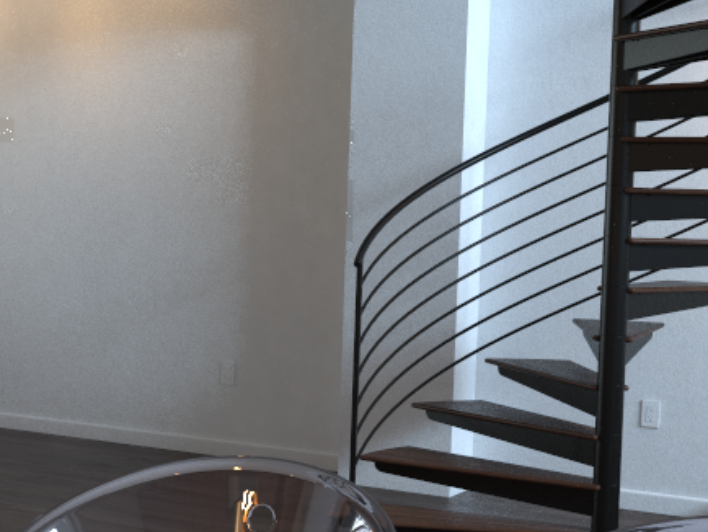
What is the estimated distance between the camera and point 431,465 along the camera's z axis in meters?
5.87

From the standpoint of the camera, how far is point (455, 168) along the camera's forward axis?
20.9 ft

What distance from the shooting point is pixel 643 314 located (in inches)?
225

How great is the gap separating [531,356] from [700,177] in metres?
1.17

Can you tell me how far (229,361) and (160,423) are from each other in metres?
0.59

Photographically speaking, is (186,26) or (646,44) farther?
(186,26)

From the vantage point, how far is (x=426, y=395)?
23.6ft

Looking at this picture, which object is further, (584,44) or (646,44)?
(584,44)

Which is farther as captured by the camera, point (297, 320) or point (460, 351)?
point (297, 320)

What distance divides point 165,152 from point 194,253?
0.61 meters

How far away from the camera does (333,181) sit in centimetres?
772

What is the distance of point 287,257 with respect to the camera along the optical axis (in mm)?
7847

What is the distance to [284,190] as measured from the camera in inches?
309

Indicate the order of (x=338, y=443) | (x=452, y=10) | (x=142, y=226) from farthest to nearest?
(x=142, y=226), (x=338, y=443), (x=452, y=10)

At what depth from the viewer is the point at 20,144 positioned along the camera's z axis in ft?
28.2

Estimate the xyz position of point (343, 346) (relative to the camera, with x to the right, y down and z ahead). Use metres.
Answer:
(-0.06, 0.41, 7.38)

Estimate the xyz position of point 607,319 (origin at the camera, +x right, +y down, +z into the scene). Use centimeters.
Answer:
(94, 20, 557)

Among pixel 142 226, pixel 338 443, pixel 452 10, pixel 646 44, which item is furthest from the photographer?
pixel 142 226

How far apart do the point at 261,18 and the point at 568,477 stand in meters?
3.33

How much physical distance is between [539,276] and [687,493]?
4.03 feet

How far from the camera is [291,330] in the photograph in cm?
784

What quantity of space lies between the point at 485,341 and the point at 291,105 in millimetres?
1651

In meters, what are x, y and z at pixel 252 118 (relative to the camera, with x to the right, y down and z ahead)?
(-0.56, -0.81, 7.93)
